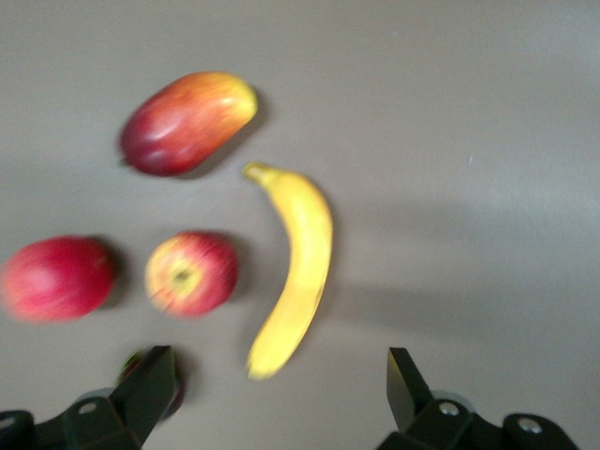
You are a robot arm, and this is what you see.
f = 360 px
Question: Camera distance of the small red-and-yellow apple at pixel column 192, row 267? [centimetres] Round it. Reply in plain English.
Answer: The estimated depth of the small red-and-yellow apple at pixel column 192, row 267 from the camera is 28cm.

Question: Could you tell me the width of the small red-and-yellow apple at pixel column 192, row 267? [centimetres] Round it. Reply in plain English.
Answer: The real-world width of the small red-and-yellow apple at pixel column 192, row 267 is close to 7cm.

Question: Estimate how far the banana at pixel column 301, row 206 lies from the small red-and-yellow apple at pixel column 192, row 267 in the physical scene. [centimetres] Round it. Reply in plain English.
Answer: The Euclidean distance from the small red-and-yellow apple at pixel column 192, row 267 to the banana at pixel column 301, row 206 measures 10cm.

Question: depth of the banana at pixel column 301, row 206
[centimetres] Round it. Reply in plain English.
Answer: The distance from the camera to the banana at pixel column 301, row 206 comes out to 30cm.

